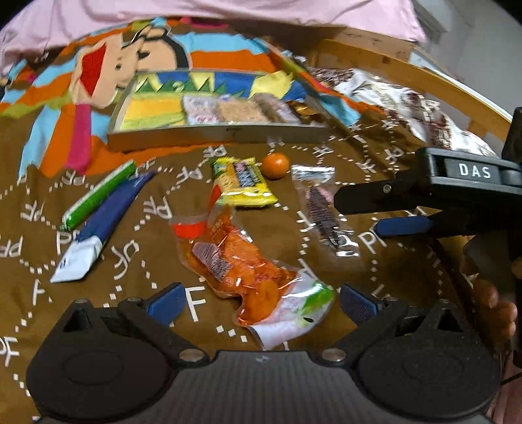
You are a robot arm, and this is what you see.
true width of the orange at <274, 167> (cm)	3
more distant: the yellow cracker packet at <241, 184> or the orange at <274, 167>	orange
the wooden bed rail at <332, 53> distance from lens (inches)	25
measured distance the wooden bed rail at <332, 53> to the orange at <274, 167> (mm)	671
